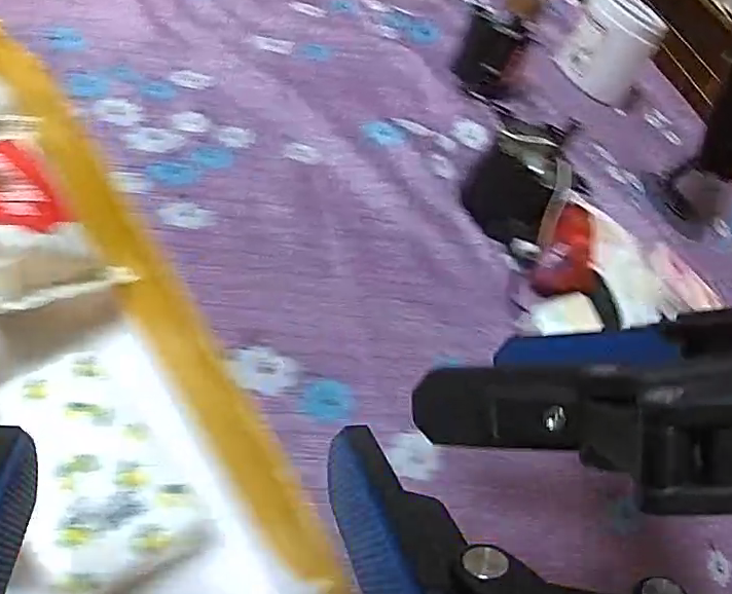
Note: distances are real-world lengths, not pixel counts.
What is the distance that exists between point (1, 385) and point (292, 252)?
0.526 ft

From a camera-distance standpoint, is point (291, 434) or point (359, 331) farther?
point (359, 331)

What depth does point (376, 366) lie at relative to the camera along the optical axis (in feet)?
0.93

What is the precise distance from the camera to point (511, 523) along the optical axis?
26.2cm

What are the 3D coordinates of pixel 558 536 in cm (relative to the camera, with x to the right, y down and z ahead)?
(9.4, 10.7, 26.9)

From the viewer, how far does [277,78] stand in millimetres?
391

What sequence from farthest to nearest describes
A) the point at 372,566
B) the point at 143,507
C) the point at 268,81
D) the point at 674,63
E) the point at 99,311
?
the point at 674,63, the point at 268,81, the point at 99,311, the point at 143,507, the point at 372,566

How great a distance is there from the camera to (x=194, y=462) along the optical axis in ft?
0.70

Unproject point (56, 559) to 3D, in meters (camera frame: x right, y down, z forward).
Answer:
(-0.081, 0.075, 0.149)

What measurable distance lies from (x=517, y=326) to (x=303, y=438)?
150 mm

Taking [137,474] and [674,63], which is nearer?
[137,474]

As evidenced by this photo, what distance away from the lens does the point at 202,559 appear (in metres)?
0.19

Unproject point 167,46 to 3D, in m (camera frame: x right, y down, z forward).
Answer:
(-0.122, -0.162, 0.370)

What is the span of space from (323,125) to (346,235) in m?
0.09

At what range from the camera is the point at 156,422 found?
21.8 centimetres

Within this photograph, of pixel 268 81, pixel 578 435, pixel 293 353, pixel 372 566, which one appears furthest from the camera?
pixel 268 81

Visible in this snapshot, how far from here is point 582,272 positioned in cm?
35.7

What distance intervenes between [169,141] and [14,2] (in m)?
0.17

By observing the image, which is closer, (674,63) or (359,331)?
(359,331)

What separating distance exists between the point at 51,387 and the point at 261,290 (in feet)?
0.39

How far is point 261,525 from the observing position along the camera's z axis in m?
0.20

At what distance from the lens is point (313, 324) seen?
0.28 meters

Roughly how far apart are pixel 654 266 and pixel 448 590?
1.238 ft
